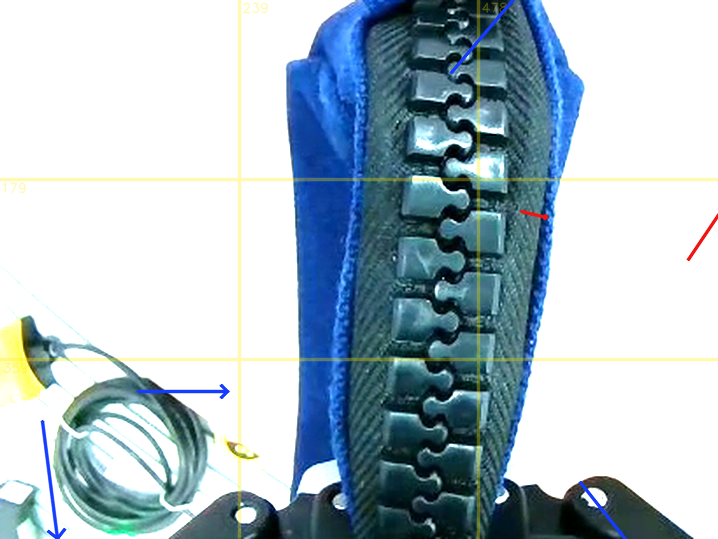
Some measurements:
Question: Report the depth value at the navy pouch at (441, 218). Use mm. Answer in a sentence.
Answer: Along the camera's viewing axis, the navy pouch at (441, 218) is 76mm out.

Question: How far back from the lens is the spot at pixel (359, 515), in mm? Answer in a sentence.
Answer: The camera sees the spot at pixel (359, 515) at a depth of 86mm.

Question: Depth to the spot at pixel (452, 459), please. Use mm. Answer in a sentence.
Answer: The spot at pixel (452, 459) has a depth from the camera of 80mm.

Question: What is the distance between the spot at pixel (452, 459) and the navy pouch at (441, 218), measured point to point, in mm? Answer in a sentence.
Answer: From the spot at pixel (452, 459) to the navy pouch at (441, 218) it is 31mm.

